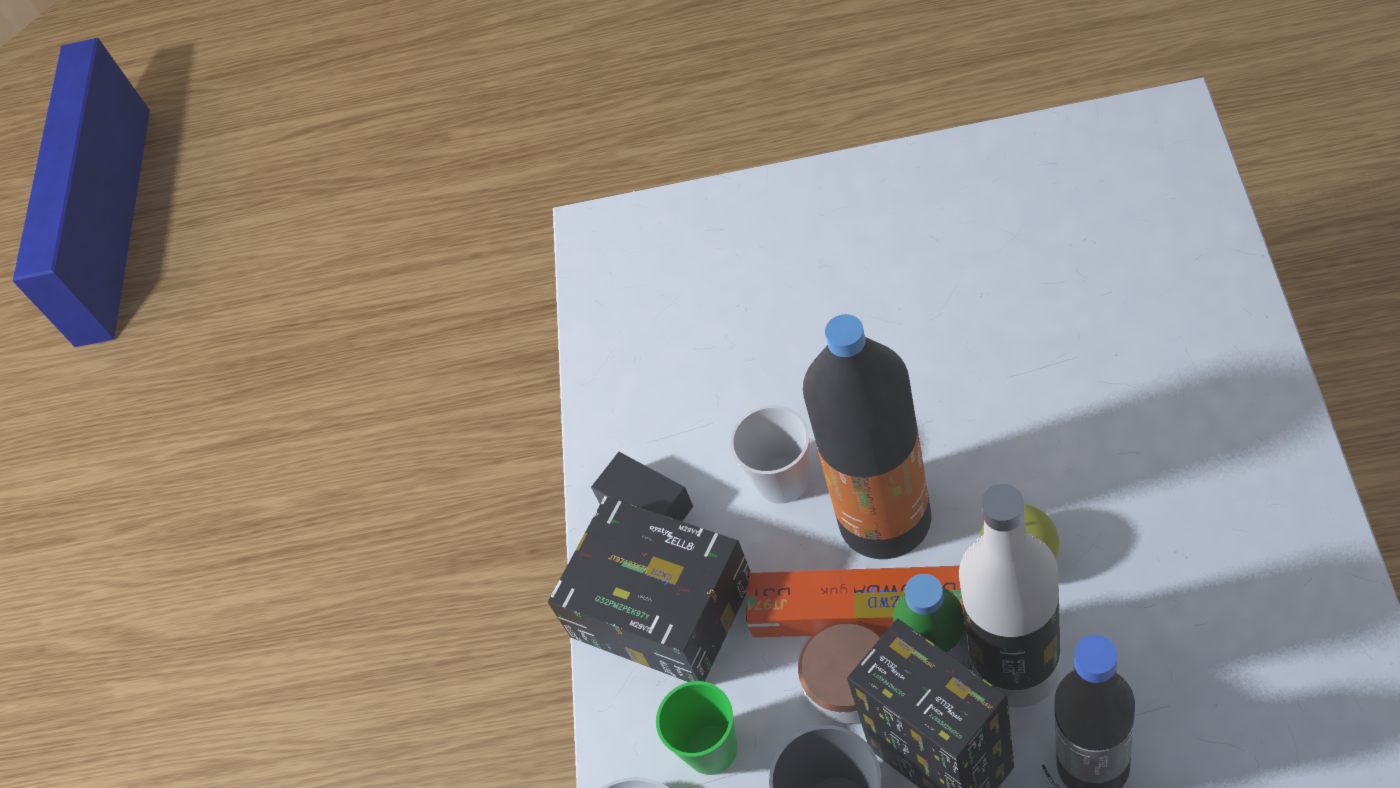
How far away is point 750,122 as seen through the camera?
2692mm

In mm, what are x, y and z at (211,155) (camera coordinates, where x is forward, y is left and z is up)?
(2919, 913, 446)

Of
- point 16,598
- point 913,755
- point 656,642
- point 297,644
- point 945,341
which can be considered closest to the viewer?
point 913,755

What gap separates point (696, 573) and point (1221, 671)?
45.7 cm

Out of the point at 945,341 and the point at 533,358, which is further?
the point at 533,358

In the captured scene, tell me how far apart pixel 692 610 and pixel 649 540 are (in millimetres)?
83

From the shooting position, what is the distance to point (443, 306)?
8.551 feet

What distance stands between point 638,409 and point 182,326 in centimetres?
138.9

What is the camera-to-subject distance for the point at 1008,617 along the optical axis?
3.922ft

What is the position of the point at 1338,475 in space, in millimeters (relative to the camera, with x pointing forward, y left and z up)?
(1404, -574, -73)

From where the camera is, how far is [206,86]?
3.027 meters

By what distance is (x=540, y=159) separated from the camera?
9.002ft

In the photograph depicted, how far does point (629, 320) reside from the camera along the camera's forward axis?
5.445ft

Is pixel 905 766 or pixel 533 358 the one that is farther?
pixel 533 358

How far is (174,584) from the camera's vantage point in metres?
2.412

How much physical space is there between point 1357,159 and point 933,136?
1.022 metres

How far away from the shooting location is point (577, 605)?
139.6cm

